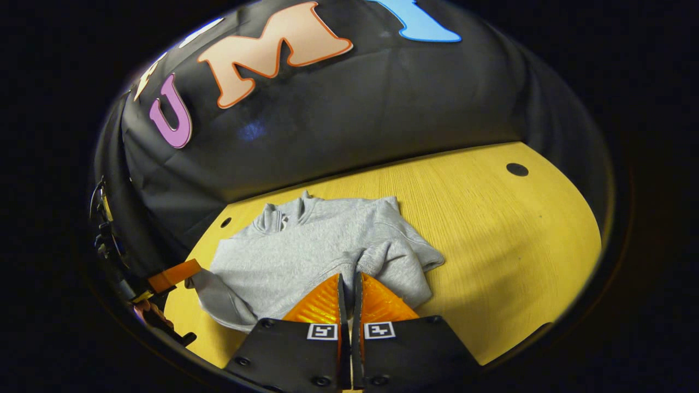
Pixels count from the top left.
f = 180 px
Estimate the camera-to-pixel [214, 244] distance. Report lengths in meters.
0.419 meters
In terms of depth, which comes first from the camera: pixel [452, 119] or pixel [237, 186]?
Pixel [452, 119]
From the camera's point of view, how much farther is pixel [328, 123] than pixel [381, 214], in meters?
0.120 meters
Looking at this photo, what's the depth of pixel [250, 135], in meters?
0.393 meters
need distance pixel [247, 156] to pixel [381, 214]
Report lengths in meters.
0.431 meters
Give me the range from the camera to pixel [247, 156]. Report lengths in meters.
0.438 meters
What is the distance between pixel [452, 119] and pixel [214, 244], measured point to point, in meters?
0.767 meters
